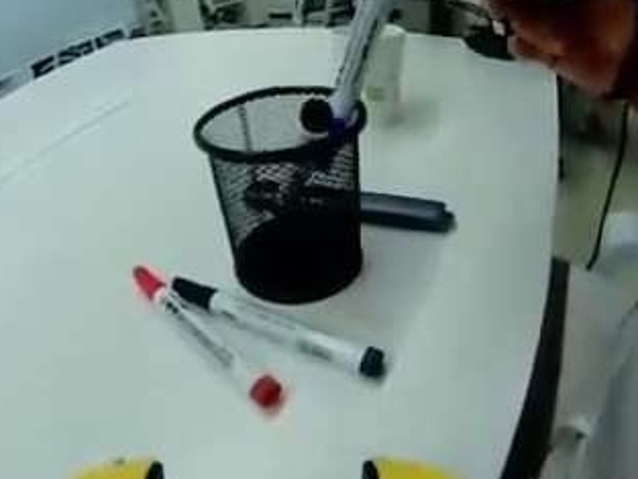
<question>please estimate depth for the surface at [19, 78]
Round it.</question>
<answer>I'd estimate 41 inches.</answer>
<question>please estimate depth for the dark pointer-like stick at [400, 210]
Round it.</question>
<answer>I'd estimate 11 inches.</answer>
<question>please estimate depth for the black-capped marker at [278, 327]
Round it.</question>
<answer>I'd estimate 9 inches.</answer>
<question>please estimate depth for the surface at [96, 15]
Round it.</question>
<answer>I'd estimate 47 inches.</answer>
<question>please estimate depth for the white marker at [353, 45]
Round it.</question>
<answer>I'd estimate 8 inches.</answer>
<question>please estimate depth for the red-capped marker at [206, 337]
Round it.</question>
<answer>I'd estimate 8 inches.</answer>
